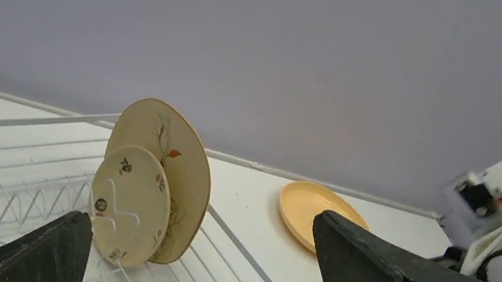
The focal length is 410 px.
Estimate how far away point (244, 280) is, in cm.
59.8
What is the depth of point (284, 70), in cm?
74.5
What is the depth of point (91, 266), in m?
0.509
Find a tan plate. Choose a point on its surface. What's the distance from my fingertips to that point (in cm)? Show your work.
Where the fingertips would meet: pixel (202, 217), depth ≈ 14.9 cm
Tan plate: pixel (151, 125), depth ≈ 51.0 cm
Forward = object depth − fingertip depth = 51.0 − 14.9 = 36.1 cm
Right of the fingertips ≈ -7.8 cm
Down from the fingertips ≈ -7.6 cm
Straight-line distance = √(forward² + right² + down²) = √(36.1² + (-7.8)² + (-7.6)²) = 37.7 cm
